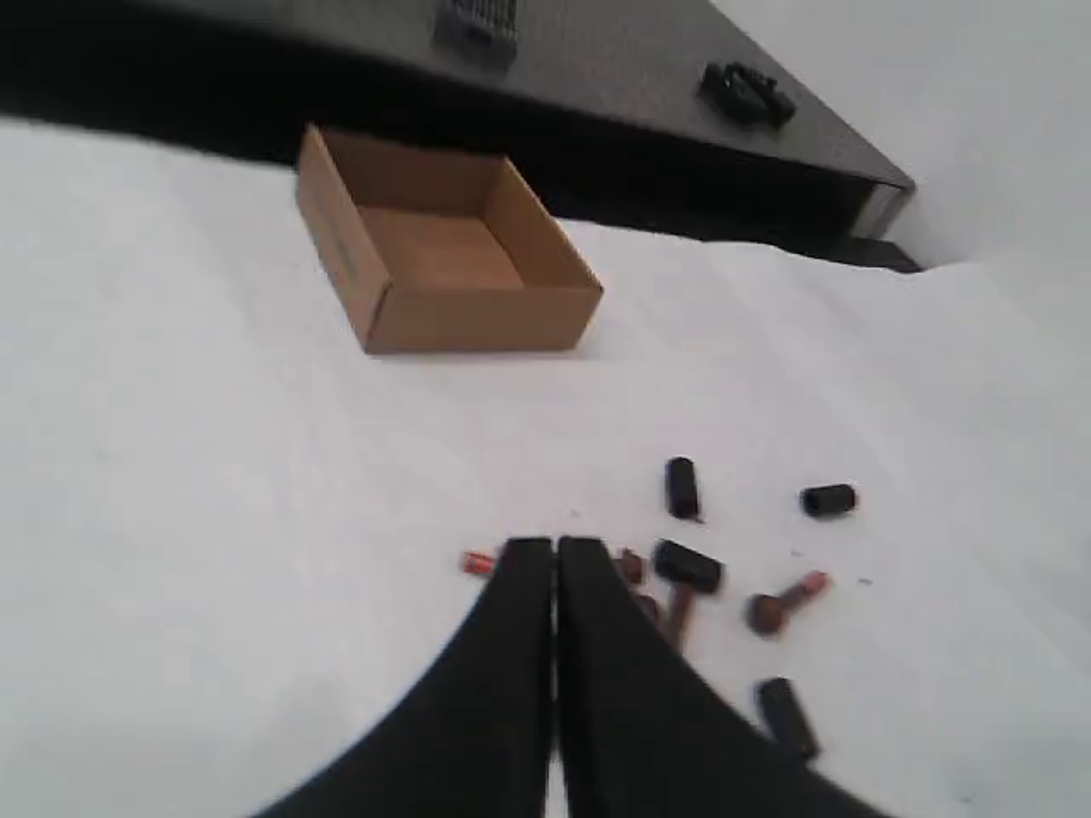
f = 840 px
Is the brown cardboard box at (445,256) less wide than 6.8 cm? nope
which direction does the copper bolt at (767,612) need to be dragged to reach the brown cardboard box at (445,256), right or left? left
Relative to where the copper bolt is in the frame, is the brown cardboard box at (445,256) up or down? up
